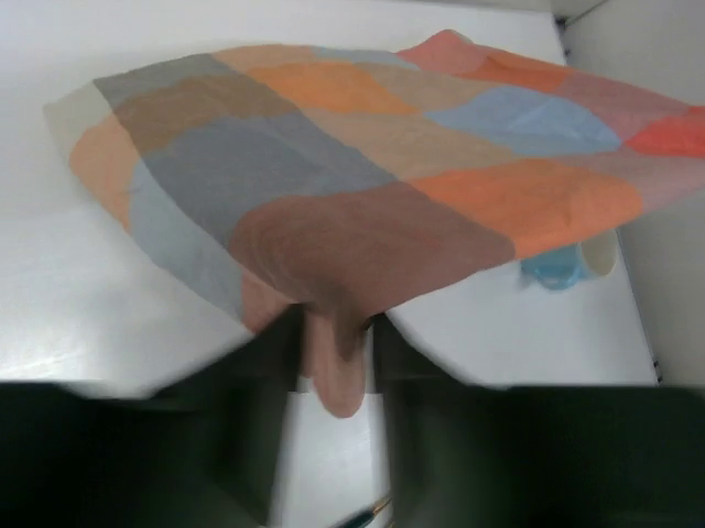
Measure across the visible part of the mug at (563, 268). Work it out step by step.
True size ≈ 11.1 cm
Opposite edges: (534, 278), (617, 250)
Apparent size = √((617 − 534)² + (278 − 250)²) = 88 px
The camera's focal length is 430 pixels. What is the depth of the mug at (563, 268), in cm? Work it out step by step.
Distance from the camera = focal length × true size ÷ apparent size = 430 × 11.1 ÷ 88 = 54.2 cm
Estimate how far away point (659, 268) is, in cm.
77.8
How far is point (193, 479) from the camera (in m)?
0.060
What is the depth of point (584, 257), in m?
0.560
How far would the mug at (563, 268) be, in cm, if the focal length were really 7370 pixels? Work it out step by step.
Distance from the camera = focal length × true size ÷ apparent size = 7370 × 11.1 ÷ 88 = 929.6 cm
